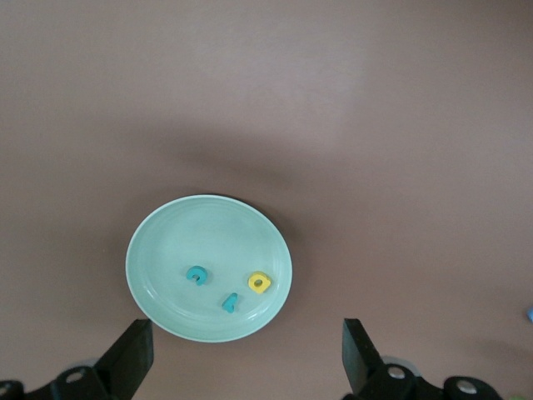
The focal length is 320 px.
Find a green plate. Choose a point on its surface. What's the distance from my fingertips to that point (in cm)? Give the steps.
Where the fingertips would meet: at (248, 325), depth ≈ 16.4 cm
Green plate: at (217, 233), depth ≈ 39.4 cm
Forward = object depth - fingertip depth = 39.4 - 16.4 = 23.0 cm
Right of the fingertips ≈ -5.2 cm
Down from the fingertips ≈ -2.6 cm
Distance = sqrt(forward^2 + right^2 + down^2) = sqrt(23.0^2 + (-5.2)^2 + (-2.6)^2) = 23.7 cm
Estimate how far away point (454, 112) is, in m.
0.36
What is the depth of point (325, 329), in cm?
44.5
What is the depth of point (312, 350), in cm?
45.5
